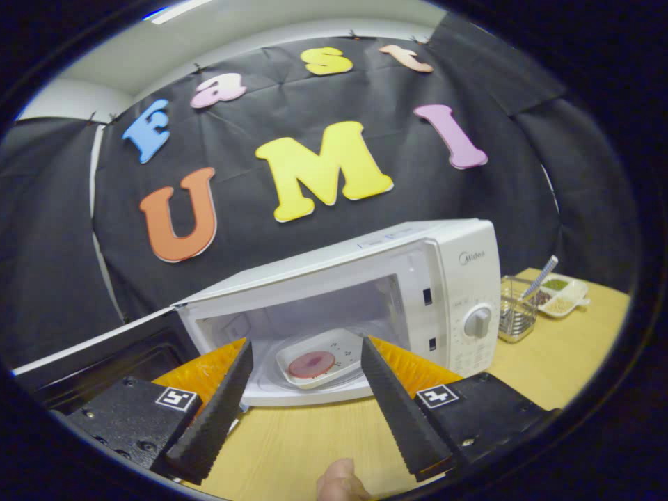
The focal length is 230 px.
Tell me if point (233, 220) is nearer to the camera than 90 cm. Yes.
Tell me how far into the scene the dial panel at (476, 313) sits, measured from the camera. Approximately 21.1 cm.
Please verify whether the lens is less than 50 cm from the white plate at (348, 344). Yes.
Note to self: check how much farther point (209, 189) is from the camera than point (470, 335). Approximately 35.9 cm.
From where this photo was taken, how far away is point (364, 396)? Approximately 26.5 cm.
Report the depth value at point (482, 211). Approximately 59.3 cm.
